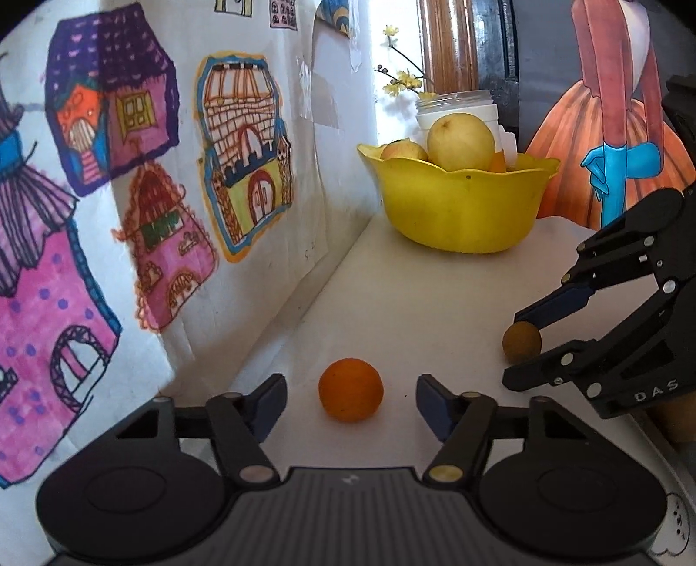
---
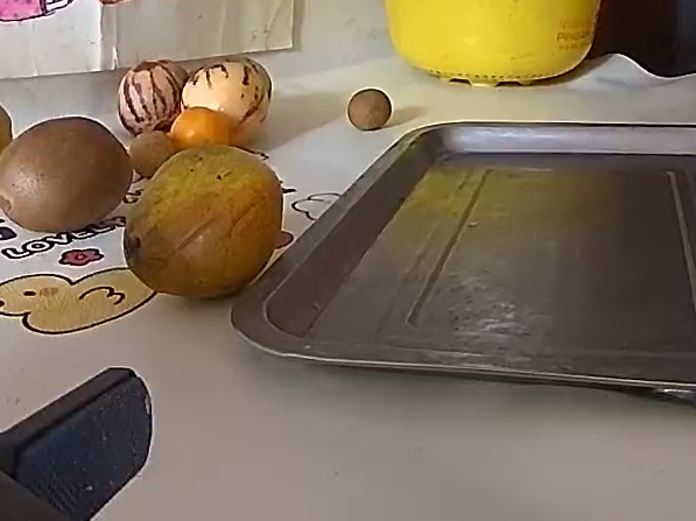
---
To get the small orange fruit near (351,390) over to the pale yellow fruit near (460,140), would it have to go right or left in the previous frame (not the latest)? Right
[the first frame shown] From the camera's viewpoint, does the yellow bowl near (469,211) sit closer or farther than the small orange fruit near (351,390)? Farther
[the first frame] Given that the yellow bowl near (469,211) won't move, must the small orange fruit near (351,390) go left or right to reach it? Right
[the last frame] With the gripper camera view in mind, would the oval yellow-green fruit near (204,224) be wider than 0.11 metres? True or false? False
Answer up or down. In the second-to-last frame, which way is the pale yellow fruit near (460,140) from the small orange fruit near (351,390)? Up
